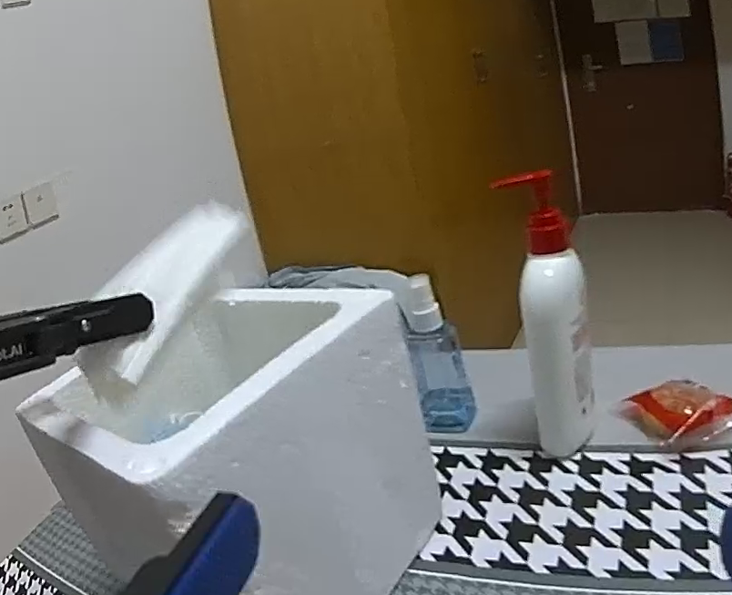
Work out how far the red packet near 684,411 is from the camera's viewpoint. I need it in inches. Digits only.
13.5
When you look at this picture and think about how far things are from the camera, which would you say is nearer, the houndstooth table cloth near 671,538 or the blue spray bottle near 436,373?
houndstooth table cloth
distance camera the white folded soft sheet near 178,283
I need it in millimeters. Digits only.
265
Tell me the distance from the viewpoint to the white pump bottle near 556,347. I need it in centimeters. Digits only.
34.4
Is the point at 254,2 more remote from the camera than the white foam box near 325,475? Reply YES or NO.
YES.
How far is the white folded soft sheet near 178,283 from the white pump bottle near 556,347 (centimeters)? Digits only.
23.3
